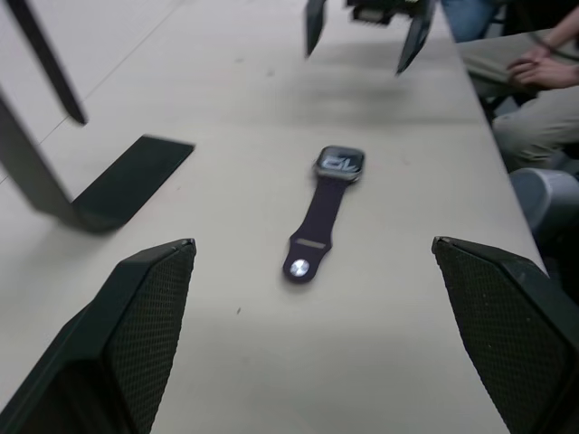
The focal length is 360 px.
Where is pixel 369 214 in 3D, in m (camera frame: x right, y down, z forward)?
(0.053, -0.001, 0.239)

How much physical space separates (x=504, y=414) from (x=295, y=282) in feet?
0.456

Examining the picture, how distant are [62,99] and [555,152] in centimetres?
103.2

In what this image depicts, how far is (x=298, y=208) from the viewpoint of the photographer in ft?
0.813

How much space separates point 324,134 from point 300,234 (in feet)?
0.376

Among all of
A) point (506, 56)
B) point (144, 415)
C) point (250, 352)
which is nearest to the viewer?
point (144, 415)

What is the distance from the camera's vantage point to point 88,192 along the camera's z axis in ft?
0.902

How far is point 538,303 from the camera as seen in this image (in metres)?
0.063

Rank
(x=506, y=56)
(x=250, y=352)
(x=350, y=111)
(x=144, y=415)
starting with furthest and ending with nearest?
(x=506, y=56) → (x=350, y=111) → (x=250, y=352) → (x=144, y=415)

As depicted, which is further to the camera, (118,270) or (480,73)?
(480,73)

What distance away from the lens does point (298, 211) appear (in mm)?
246

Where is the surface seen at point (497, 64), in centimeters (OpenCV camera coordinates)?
(54.2, -39.9, 92.0)

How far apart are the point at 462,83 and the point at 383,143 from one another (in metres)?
0.133

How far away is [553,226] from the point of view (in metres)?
0.339

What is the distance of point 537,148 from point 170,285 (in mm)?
1024

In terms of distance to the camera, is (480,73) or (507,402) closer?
(507,402)

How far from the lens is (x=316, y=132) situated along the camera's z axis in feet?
1.011

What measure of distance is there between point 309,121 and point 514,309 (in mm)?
274

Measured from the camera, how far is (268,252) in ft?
0.729

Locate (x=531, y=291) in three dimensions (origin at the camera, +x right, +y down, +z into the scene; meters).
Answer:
(0.045, 0.014, 0.066)

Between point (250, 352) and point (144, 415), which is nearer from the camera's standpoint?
point (144, 415)

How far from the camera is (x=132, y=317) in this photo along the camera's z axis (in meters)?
0.063

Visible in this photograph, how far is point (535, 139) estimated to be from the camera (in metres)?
0.859
